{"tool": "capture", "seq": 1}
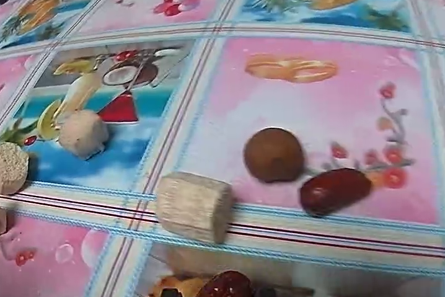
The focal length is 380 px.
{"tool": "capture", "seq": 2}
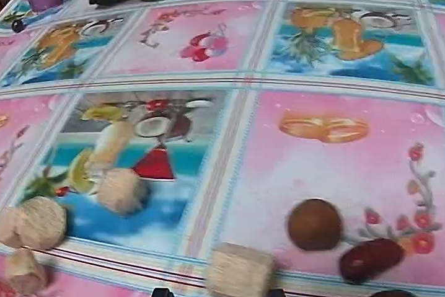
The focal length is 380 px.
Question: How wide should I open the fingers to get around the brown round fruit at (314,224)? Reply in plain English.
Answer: The brown round fruit at (314,224) has a width of 2.6 centimeters.

